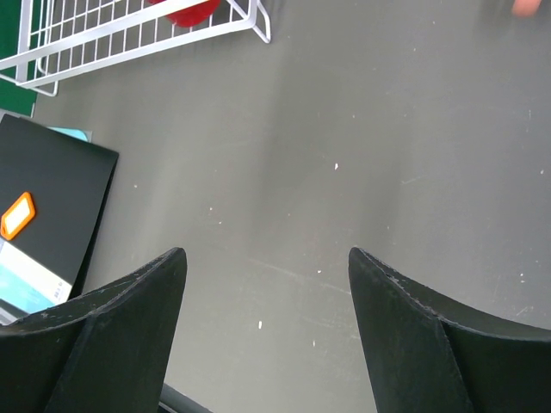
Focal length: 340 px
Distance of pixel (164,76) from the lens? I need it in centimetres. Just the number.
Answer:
44.4
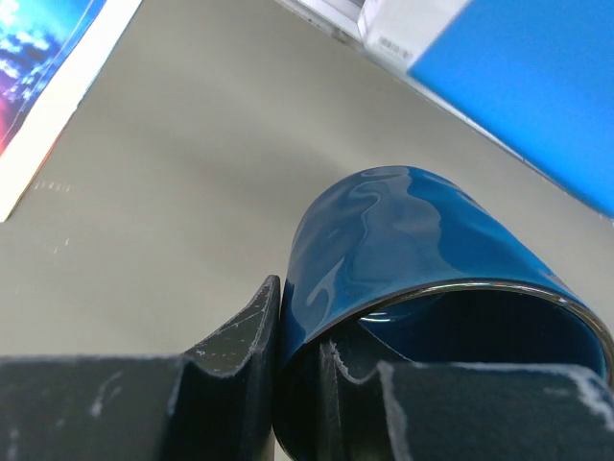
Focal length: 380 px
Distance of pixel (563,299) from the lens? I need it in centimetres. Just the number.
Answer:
8.4
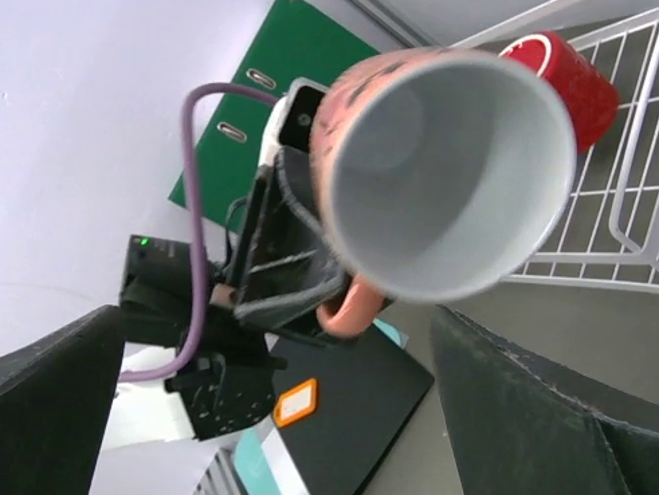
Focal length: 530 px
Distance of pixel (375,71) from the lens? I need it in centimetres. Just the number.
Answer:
16.6
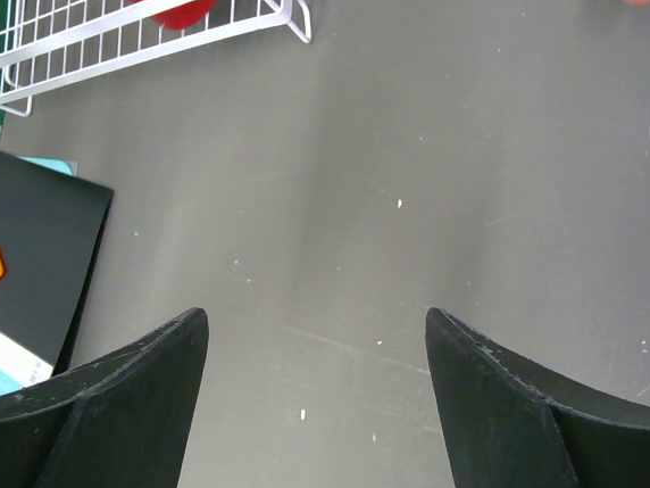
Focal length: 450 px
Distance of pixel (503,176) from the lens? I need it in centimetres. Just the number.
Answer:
30.9
